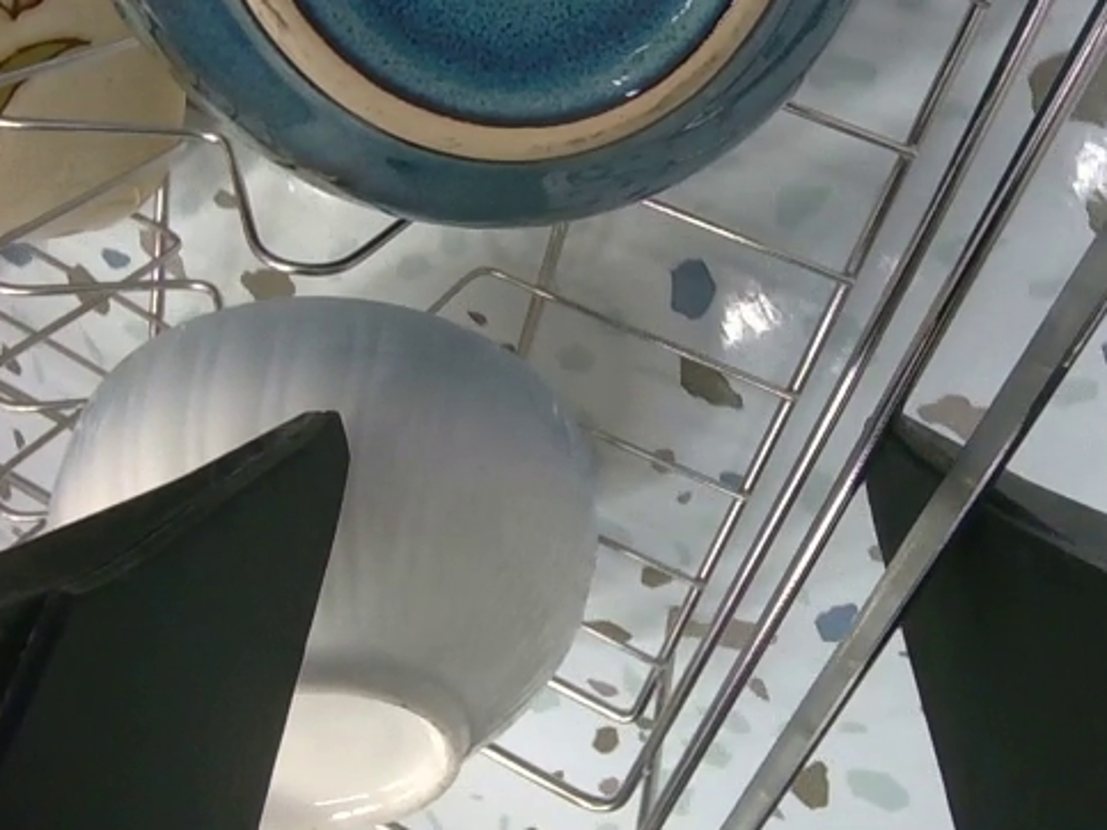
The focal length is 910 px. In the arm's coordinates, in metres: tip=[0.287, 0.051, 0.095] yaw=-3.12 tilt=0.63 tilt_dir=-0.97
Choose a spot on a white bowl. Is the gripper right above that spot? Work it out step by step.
White bowl: at (459, 574)
Going straight down, the gripper lands at: (729, 285)
Error right in the picture ~ -0.024 m
Error up in the picture ~ -0.028 m
Picture right, in the arm's axes = (cos(yaw), sin(yaw)) = (cos(-3.12), sin(-3.12)) = (-1.000, -0.022)
Picture up, in the arm's axes = (-sin(yaw), cos(yaw)) = (0.022, -1.000)
Move = error right * picture right + error up * picture up = -0.024 * (-1.000, -0.022) + (-0.028) * (0.022, -1.000) = (0.023, 0.029) m
Goal = tip + move = (0.287, 0.051) + (0.023, 0.029) = (0.310, 0.080) m
Distance to move = sqrt(0.023**2 + 0.029**2) = 0.037 m
Lined up (within 0.02 m)? 0.037 >= 0.02, so no
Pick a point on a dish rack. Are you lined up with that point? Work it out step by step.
Dish rack: at (677, 668)
Going straight down, the gripper lands at: (729, 285)
Error right in the picture ~ -0.012 m
Error up in the picture ~ -0.128 m
Picture right, in the arm's axes = (cos(yaw), sin(yaw)) = (cos(-3.12), sin(-3.12)) = (-1.000, -0.022)
Picture up, in the arm's axes = (-sin(yaw), cos(yaw)) = (0.022, -1.000)
Move = error right * picture right + error up * picture up = -0.012 * (-1.000, -0.022) + (-0.128) * (0.022, -1.000) = (0.009, 0.128) m
Goal = tip + move = (0.287, 0.051) + (0.009, 0.128) = (0.296, 0.179) m
Distance to move = sqrt(0.009**2 + 0.128**2) = 0.128 m
Lined up (within 0.02 m)? 0.128 >= 0.02, so no
